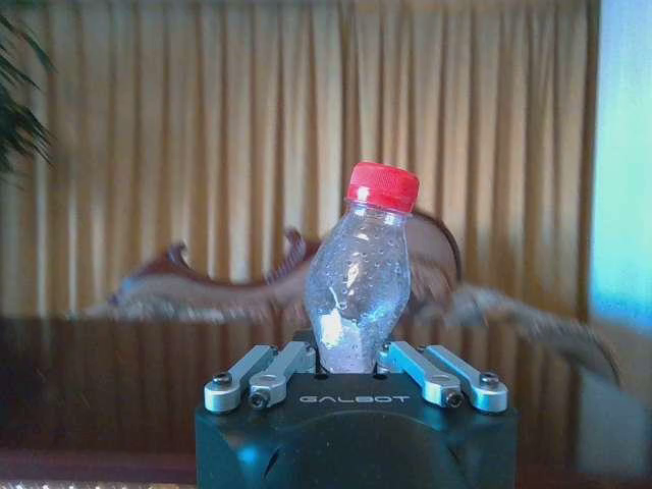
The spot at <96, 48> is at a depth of 243 cm.
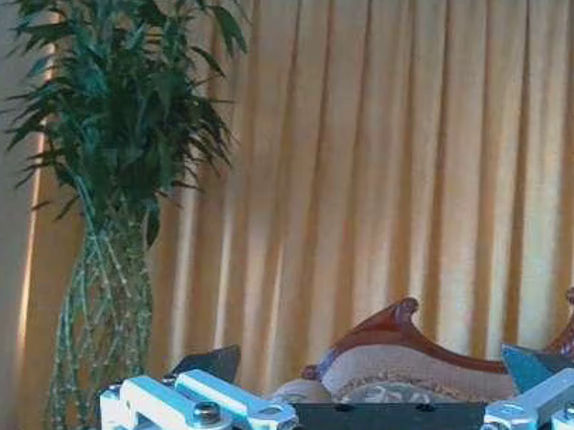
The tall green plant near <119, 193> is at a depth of 195 cm.
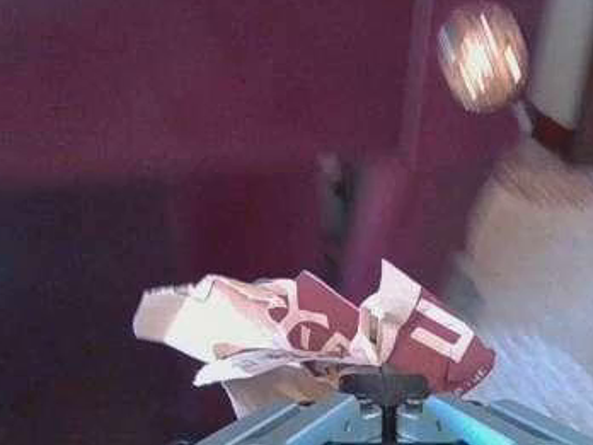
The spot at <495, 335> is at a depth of 122 cm.
